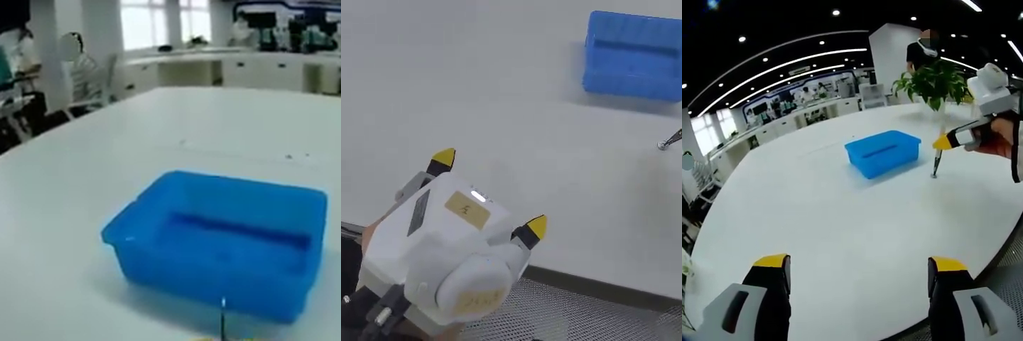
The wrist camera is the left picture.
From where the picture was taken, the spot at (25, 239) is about 0.33 meters away.
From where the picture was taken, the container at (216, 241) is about 0.28 meters away.
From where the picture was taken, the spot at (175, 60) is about 3.27 meters away.
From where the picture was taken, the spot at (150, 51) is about 5.56 meters away.
